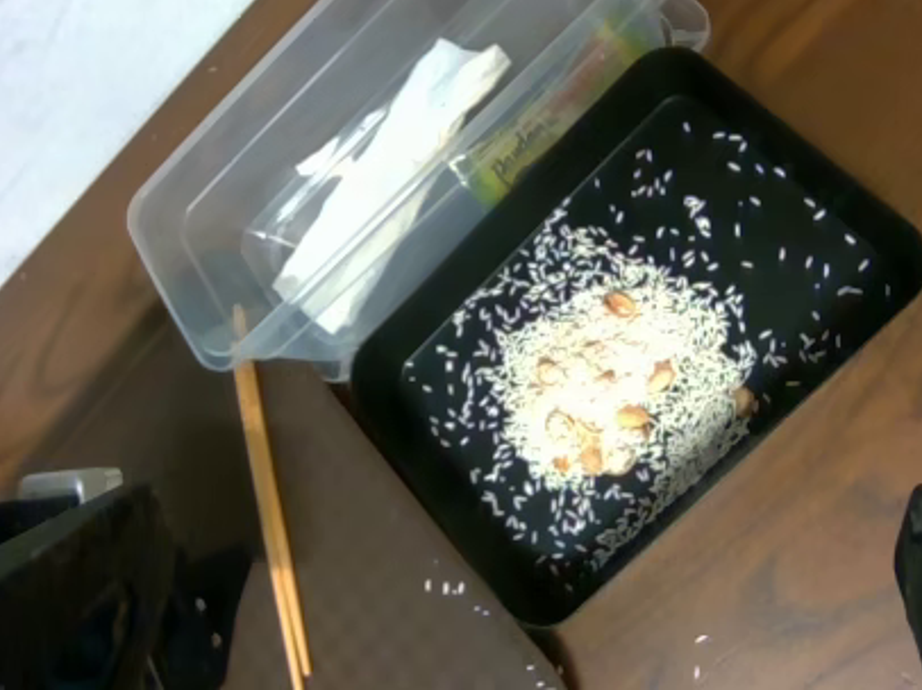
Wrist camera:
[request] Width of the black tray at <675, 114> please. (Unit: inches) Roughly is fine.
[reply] 7
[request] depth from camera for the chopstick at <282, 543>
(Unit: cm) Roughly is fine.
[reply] 46
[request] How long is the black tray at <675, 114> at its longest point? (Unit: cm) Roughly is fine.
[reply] 29
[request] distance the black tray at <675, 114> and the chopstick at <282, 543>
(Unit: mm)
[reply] 356
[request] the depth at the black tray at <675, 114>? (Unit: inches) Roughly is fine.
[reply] 17
